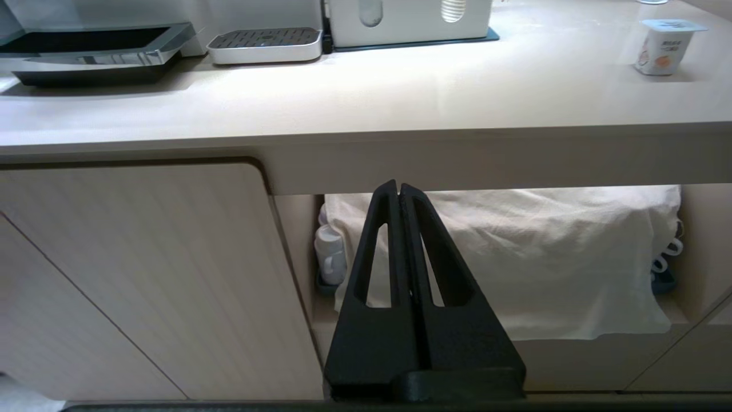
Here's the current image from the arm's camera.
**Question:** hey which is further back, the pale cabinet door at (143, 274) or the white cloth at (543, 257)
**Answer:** the white cloth

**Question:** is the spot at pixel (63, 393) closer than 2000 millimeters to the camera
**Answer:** yes

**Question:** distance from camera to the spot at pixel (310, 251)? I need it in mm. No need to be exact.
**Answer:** 792 millimeters

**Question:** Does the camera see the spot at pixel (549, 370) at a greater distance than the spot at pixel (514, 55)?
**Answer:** yes

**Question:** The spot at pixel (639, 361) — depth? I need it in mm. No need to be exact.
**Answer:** 908 millimeters

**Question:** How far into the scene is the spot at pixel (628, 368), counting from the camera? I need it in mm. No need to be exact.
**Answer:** 935 millimeters

